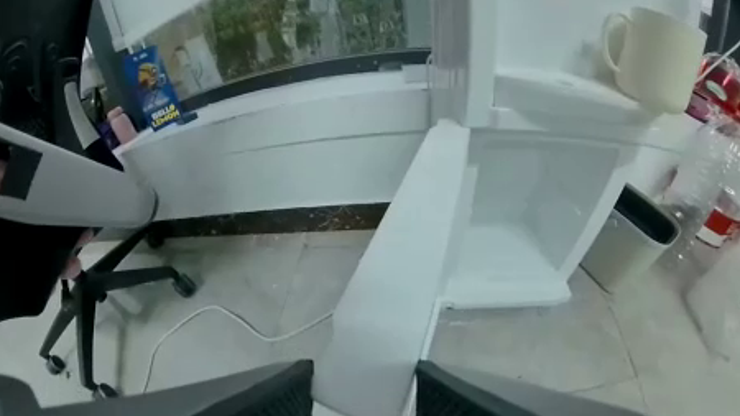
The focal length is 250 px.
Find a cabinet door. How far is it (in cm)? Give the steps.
Location: (392, 290)
Edges: (362, 255), (442, 286)
Span in the image = sqrt((442 - 362)^2 + (286 - 255)^2) = 86 px
Actual span: about 4.4 cm
Depth = focal length * actual span / span in the image = 250 * 4.4 / 86 = 12.8 cm
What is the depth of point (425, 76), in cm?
53.1
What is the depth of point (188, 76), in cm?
80.9
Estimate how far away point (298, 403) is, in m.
0.091
